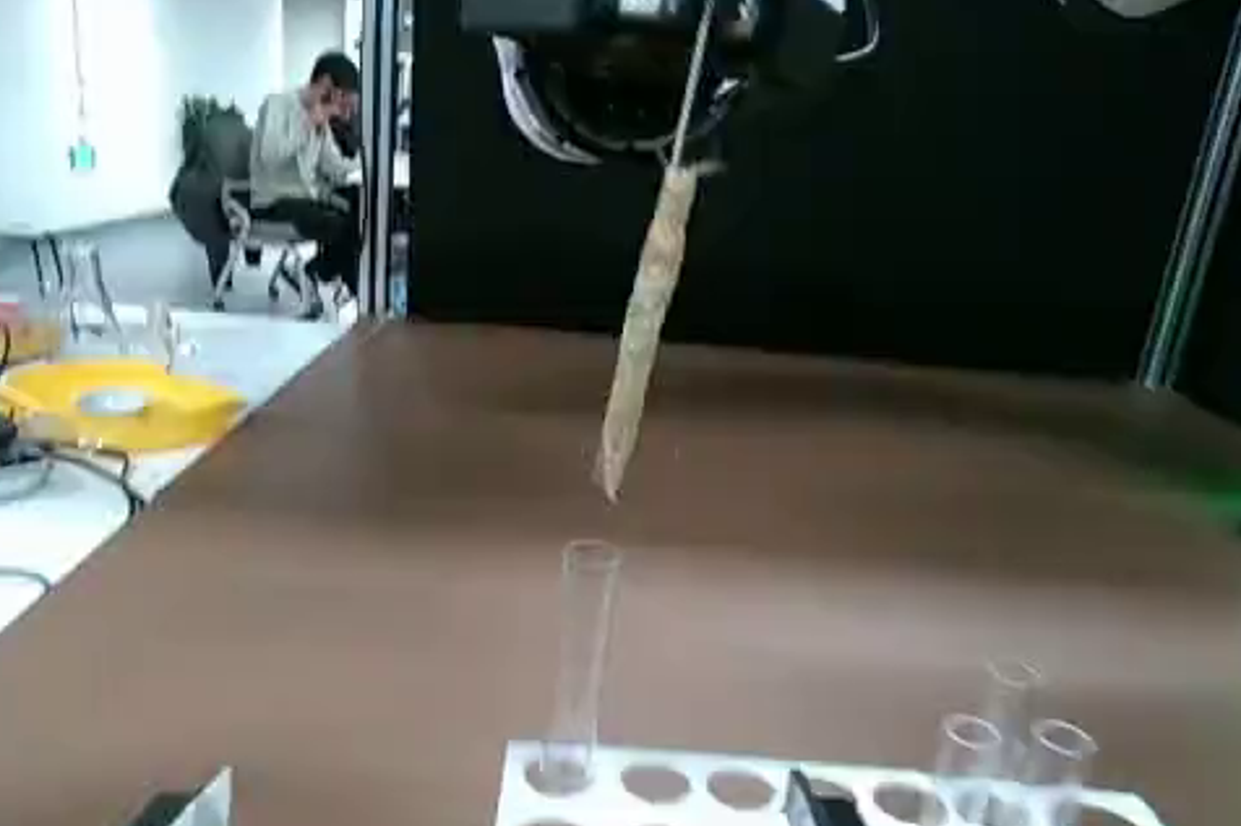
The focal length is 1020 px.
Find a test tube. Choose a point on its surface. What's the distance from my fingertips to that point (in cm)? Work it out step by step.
Where the fingertips would meet: at (511, 811), depth ≈ 15.6 cm
Test tube: at (593, 561), depth ≈ 32.5 cm
Ahead = object depth - fingertip depth = 32.5 - 15.6 = 16.9 cm
Right of the fingertips ≈ 1.7 cm
Down from the fingertips ≈ -2.6 cm
Straight-line distance = √(ahead² + right² + down²) = √(16.9² + 1.7² + (-2.6)²) = 17.2 cm
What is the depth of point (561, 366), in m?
1.289
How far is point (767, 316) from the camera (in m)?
1.493
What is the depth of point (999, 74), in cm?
136.3
